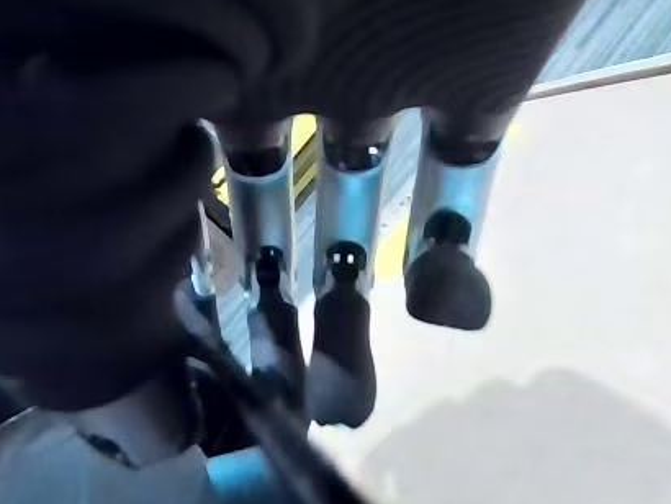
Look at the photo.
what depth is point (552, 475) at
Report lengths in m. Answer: Depth: 0.195 metres.
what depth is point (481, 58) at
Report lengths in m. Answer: Depth: 0.088 metres.
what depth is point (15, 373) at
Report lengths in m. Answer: Depth: 0.063 metres.
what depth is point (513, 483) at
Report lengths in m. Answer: Depth: 0.202 metres.
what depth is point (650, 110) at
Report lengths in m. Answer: Depth: 0.291 metres.
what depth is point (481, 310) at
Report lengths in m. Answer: Depth: 0.133 metres.
